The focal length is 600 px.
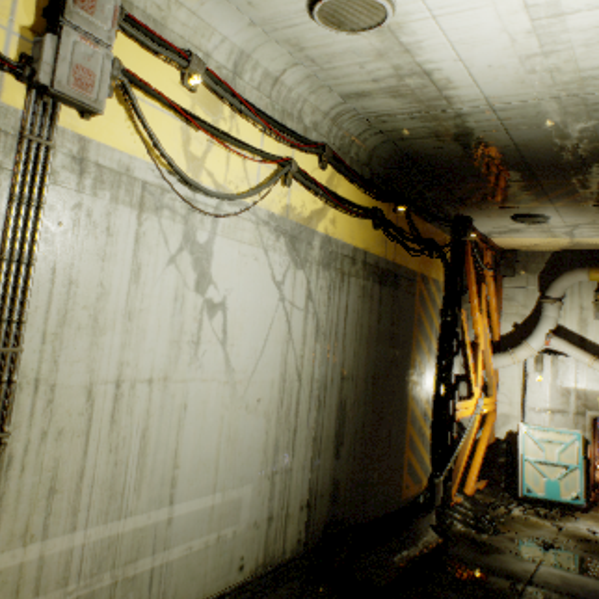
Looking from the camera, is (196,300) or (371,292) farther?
(371,292)

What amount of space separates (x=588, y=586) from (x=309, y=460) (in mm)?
6481

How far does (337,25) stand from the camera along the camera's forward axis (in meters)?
5.96

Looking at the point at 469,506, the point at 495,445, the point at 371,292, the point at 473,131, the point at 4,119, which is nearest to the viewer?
the point at 4,119

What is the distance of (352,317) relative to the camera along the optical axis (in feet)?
31.9

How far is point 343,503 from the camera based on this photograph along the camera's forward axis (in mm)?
9787

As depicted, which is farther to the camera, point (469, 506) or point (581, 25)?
point (469, 506)

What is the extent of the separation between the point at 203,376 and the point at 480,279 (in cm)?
1239

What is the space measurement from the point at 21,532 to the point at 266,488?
11.9 ft

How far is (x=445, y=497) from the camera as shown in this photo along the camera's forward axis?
577 inches

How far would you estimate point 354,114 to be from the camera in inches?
338

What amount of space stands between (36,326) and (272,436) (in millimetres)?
3957

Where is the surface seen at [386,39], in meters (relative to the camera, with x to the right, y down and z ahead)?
(0.93, -2.84, 6.34)

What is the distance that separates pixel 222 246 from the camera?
6.60 m

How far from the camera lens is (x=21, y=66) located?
414cm

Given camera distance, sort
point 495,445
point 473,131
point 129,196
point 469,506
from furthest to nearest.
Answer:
point 495,445 → point 469,506 → point 473,131 → point 129,196

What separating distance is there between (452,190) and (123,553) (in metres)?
9.63

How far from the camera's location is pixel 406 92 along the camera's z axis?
7697mm

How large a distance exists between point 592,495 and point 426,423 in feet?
28.9

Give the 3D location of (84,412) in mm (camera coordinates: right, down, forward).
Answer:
(-1858, 946, 5071)

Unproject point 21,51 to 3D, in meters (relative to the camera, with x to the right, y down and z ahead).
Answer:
(-2.13, -1.90, 4.21)

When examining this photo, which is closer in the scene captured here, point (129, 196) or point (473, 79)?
point (129, 196)

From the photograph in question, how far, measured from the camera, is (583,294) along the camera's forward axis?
18325 millimetres
